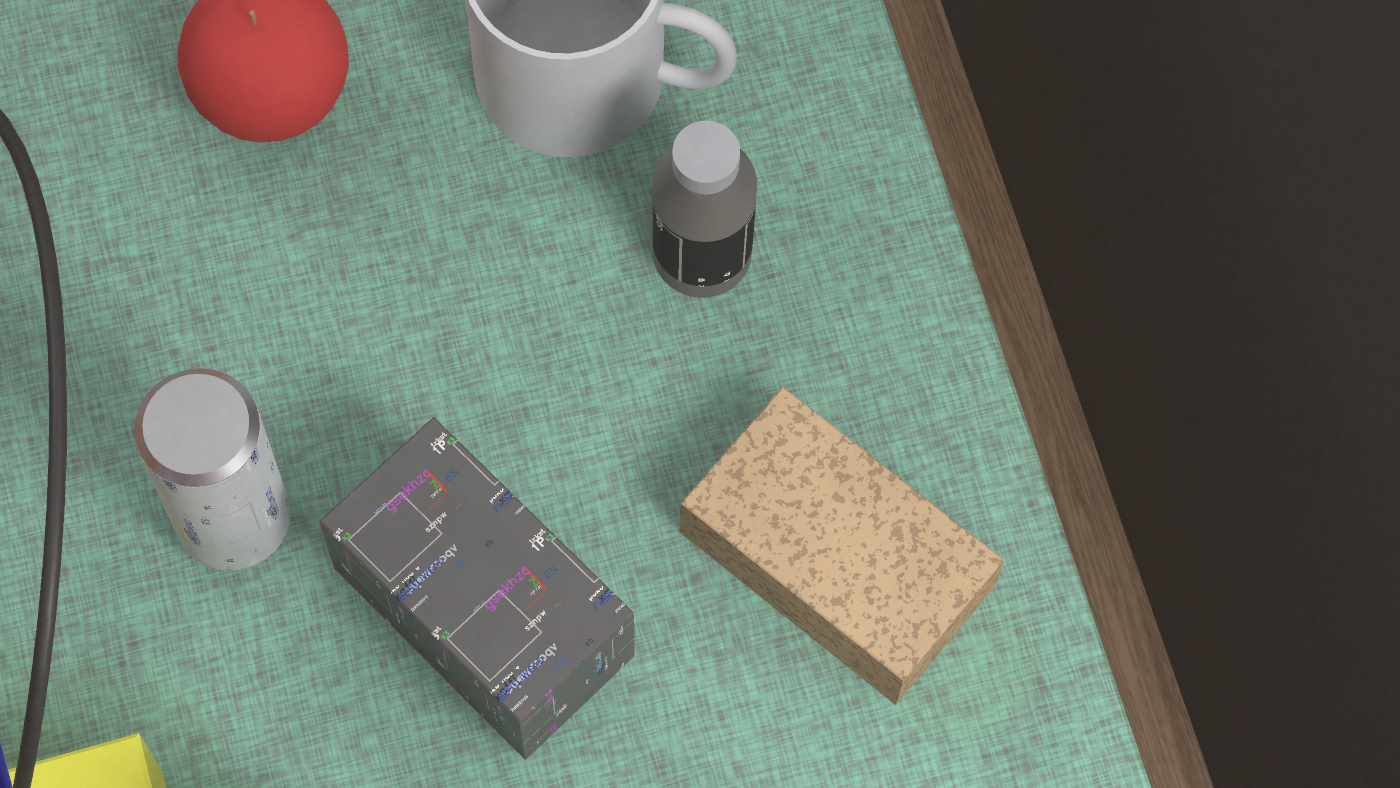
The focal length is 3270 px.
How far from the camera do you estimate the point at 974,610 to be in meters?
1.50

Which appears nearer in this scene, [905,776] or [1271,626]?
[905,776]

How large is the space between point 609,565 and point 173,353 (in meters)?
0.23

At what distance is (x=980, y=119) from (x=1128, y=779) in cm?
98.7

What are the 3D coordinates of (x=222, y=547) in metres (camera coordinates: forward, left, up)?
(1.460, 0.213, -0.069)

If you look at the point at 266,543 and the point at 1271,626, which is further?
the point at 1271,626

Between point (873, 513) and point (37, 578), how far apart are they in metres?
0.38

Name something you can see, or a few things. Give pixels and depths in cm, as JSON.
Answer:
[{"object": "box", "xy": [479, 587], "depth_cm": 142.1}]

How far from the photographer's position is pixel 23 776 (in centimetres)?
131.2

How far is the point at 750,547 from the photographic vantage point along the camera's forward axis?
4.785 feet

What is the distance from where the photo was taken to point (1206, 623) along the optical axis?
2121 millimetres

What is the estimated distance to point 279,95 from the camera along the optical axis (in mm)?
1513

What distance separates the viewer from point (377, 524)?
1430mm

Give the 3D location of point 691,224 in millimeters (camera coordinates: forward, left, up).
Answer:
(1468, 4, 76)

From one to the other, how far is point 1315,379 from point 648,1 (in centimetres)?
43.8

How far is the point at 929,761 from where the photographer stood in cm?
147.4

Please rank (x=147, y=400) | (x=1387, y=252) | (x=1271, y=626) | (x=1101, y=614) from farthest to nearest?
(x=1101, y=614)
(x=1271, y=626)
(x=1387, y=252)
(x=147, y=400)

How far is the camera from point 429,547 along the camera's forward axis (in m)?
1.43
